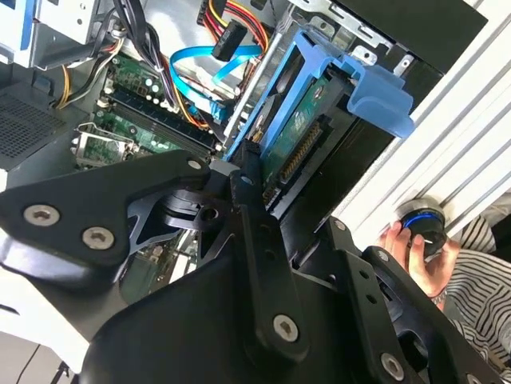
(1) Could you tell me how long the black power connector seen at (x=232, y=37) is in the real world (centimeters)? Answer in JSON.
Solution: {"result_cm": 2.4}
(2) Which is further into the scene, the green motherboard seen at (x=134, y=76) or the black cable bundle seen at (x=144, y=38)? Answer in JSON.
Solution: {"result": "green motherboard"}
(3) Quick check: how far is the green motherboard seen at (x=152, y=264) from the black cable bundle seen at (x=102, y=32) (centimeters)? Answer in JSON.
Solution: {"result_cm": 31.5}
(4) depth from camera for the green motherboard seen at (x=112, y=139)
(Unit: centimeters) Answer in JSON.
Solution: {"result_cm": 39.7}
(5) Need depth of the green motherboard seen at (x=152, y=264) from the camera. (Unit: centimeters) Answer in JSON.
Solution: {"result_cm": 47.0}
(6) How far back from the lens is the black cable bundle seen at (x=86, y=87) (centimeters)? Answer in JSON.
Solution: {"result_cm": 37.2}
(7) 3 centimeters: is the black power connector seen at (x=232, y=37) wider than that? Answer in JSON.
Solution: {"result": false}
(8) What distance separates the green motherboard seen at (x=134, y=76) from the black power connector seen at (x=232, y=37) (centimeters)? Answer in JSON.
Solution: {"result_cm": 22.2}
